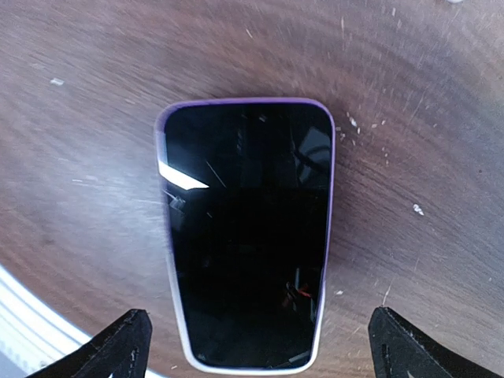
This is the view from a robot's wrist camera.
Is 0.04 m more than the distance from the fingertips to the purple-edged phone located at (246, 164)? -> No.
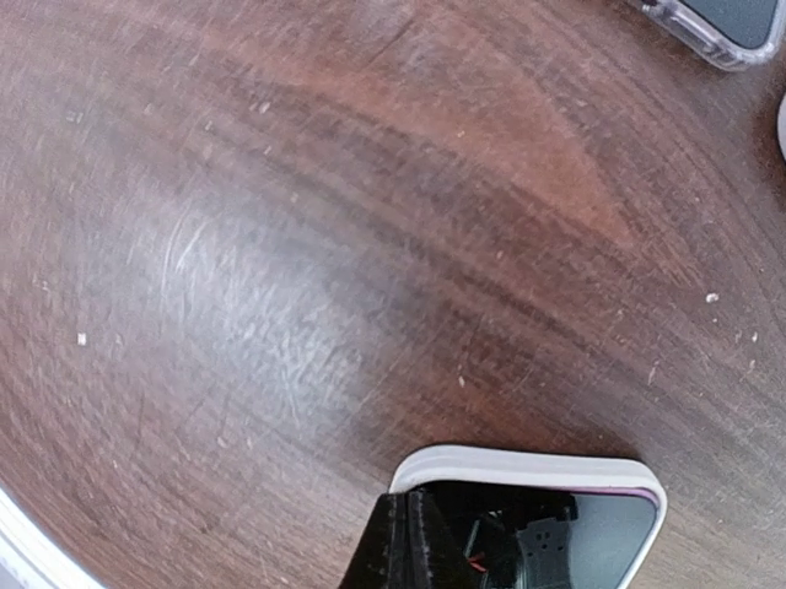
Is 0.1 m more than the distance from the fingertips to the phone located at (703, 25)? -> No.
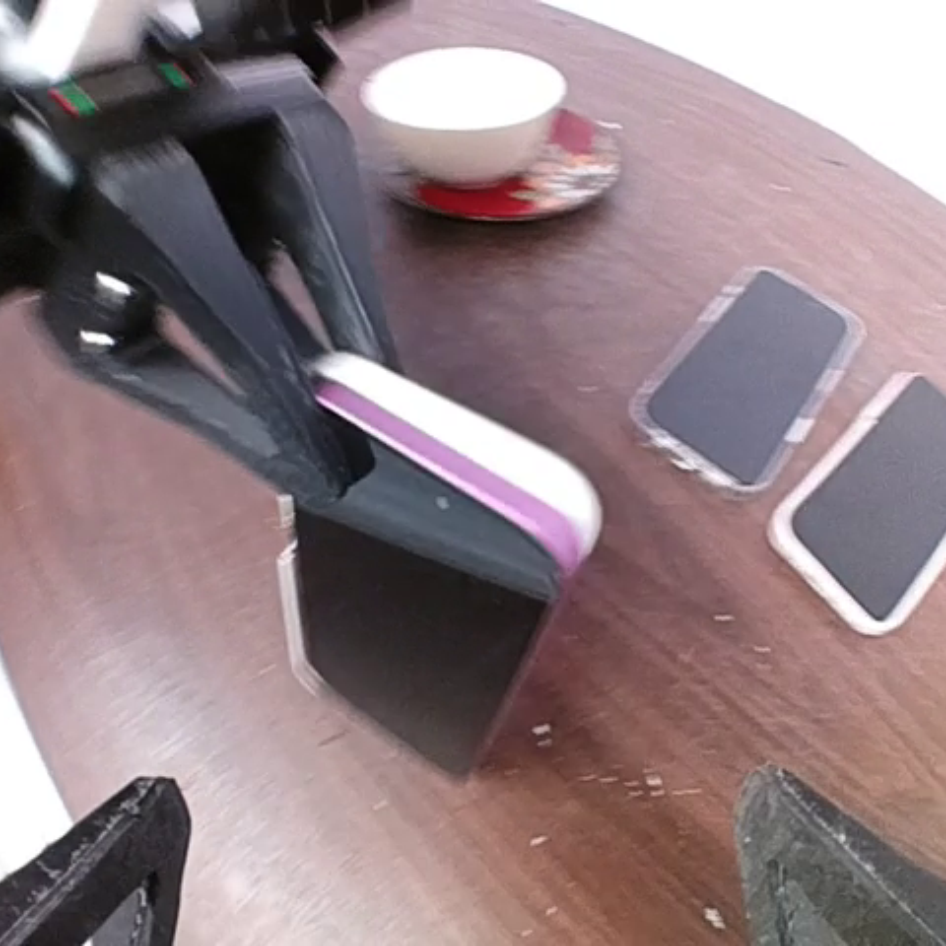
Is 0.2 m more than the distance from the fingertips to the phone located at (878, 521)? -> No.
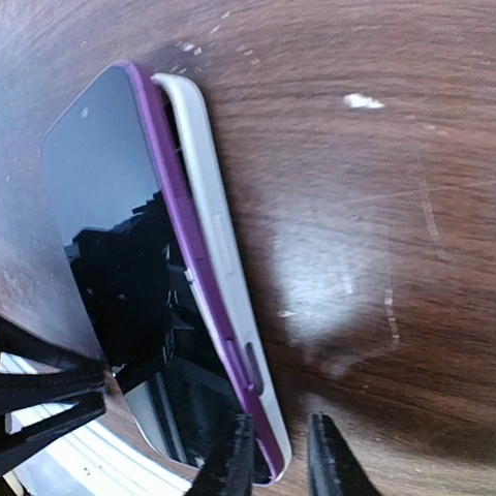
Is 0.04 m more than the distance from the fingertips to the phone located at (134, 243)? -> No.
